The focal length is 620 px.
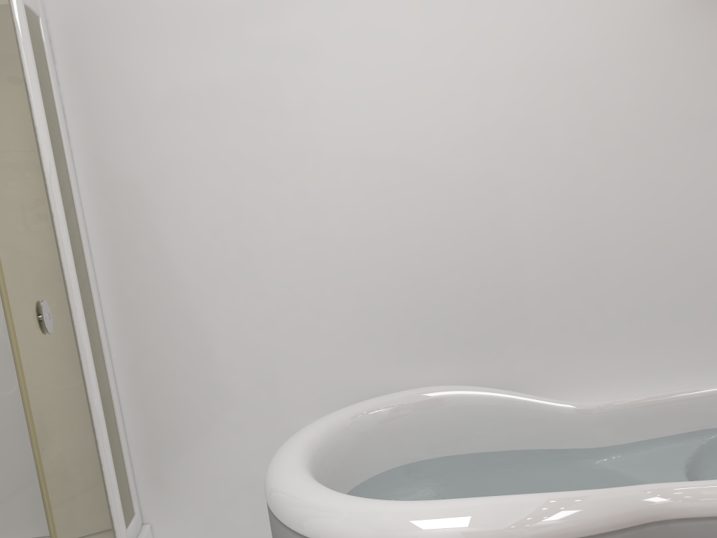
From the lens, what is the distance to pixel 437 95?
217 centimetres

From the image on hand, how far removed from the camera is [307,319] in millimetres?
2280

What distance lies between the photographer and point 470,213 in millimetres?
2204

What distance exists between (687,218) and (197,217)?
173 centimetres

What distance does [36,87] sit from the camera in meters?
2.02

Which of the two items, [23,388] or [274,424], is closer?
[23,388]

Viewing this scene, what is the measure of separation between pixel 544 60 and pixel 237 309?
140 cm

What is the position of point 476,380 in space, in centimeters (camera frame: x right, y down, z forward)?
(43, 41, 226)

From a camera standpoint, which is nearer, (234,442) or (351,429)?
(351,429)

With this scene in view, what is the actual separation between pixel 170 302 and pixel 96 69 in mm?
887

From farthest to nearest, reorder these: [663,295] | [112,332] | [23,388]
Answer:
[112,332]
[663,295]
[23,388]

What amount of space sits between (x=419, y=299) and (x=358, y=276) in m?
0.24

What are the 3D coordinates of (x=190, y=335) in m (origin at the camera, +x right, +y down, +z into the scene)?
(-0.63, 0.25, 2.32)

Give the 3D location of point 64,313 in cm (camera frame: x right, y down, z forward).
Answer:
(-96, 15, 203)

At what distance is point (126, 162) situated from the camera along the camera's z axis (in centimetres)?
227

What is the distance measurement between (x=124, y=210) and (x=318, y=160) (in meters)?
0.74

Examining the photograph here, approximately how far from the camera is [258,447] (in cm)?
234

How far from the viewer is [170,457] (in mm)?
2364

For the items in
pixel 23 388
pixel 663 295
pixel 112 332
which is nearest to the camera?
pixel 23 388

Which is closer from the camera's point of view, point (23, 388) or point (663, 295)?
point (23, 388)

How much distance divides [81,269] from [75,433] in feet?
1.87

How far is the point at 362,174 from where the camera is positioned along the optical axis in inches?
87.3

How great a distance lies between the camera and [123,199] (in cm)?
228
